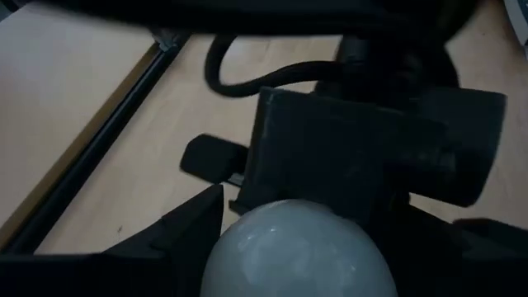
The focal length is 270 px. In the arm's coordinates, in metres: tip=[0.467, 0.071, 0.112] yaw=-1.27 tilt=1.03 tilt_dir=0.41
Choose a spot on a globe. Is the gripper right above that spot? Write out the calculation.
Globe: at (297, 256)
Where the gripper would land: (290, 196)
Gap right in the image ≈ 0.004 m
Gap up in the image ≈ -0.033 m
Image right, in the arm's axes = (cos(yaw), sin(yaw)) = (cos(-1.27), sin(-1.27)) = (0.296, -0.955)
Image up, in the arm's axes = (-sin(yaw), cos(yaw)) = (0.955, 0.296)
Move = gap right × image right + gap up × image up = 0.004 × (0.296, -0.955) + (-0.033) × (0.955, 0.296) = (-0.030, -0.014) m
Target = tip + move = (0.467, 0.071) + (-0.030, -0.014) = (0.437, 0.057) m
Distance to move = √((-0.030)² + (-0.014)²) = 0.033 m
Lined up (within 0.02 m)? 0.033 ≥ 0.02, so no
